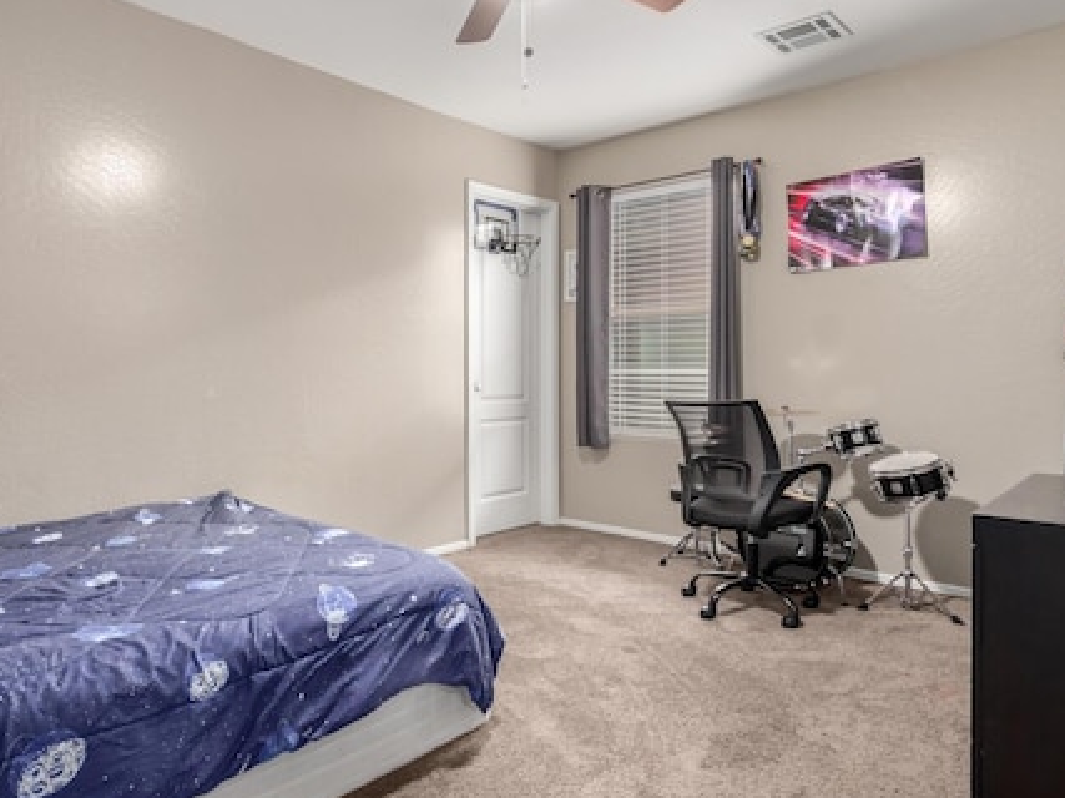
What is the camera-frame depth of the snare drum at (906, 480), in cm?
322.7
